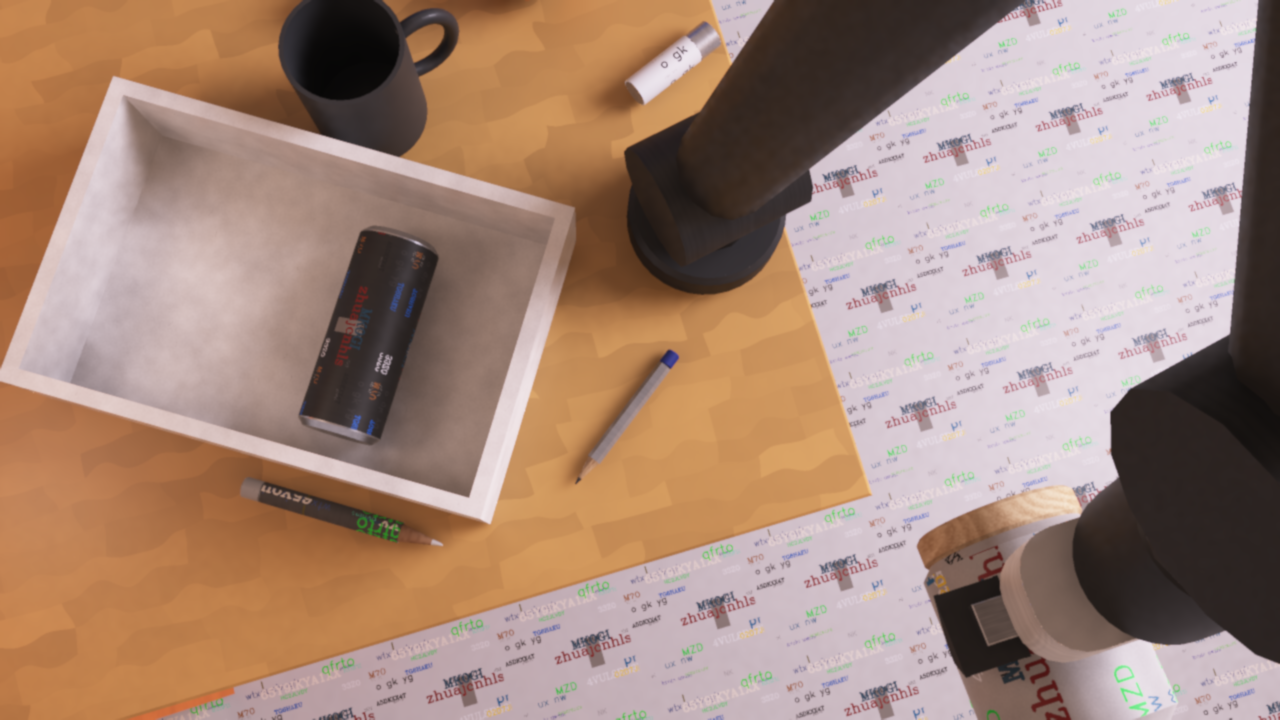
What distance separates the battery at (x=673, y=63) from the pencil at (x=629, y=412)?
Just about 9.5 inches.
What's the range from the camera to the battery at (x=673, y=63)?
33.3 inches or so.
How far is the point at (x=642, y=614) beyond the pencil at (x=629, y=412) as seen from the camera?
Roughly 34.5 inches farther from the camera.
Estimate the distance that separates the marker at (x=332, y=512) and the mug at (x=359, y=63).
Approximately 12.2 inches.
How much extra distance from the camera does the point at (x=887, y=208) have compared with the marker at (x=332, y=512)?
About 40.0 inches further away.
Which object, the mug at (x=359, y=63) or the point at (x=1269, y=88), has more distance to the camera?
The mug at (x=359, y=63), by depth.
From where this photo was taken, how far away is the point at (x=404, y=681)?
Its depth is about 65.5 inches.
